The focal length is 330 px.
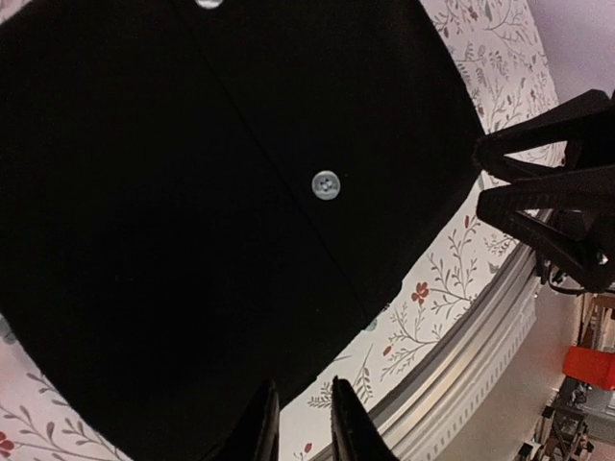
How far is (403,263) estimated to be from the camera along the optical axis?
0.639ft

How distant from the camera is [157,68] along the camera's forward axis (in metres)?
0.11

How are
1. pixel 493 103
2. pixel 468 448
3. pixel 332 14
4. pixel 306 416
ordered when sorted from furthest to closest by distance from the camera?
1. pixel 468 448
2. pixel 493 103
3. pixel 306 416
4. pixel 332 14

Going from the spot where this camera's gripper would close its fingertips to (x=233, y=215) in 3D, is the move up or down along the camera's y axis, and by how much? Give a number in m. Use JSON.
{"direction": "up", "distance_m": 0.056}

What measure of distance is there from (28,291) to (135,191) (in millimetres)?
62

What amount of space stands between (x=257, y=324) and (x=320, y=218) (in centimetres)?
5.9

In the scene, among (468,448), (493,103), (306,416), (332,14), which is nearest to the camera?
(332,14)

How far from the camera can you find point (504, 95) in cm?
29.6

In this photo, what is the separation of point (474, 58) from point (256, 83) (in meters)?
0.24

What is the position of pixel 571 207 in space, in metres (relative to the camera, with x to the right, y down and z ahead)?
(0.102, -0.007, 0.097)

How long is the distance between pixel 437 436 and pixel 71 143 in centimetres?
37.0

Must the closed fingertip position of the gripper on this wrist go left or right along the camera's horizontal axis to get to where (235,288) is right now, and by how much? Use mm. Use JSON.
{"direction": "left", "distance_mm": 31}

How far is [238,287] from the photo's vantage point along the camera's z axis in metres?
0.14

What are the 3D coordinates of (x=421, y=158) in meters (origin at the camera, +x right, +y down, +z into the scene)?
(0.073, -0.042, 0.195)

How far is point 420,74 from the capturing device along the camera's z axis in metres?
0.19

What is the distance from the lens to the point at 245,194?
0.14 meters

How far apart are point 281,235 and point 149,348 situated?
3.10 inches

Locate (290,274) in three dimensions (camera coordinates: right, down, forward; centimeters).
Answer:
(-0.7, 2.3, 15.5)

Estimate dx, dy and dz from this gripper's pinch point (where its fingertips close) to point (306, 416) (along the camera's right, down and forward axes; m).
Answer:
(0.001, 0.068, 0.089)

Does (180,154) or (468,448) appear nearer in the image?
(180,154)

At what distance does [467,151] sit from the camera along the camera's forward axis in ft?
0.73

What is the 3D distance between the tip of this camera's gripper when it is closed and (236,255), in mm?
68

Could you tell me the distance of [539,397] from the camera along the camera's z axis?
0.48m

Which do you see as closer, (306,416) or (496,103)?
(306,416)

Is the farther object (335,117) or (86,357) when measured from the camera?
(335,117)

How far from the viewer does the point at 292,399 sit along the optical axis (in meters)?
0.16

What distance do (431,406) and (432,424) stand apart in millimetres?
26
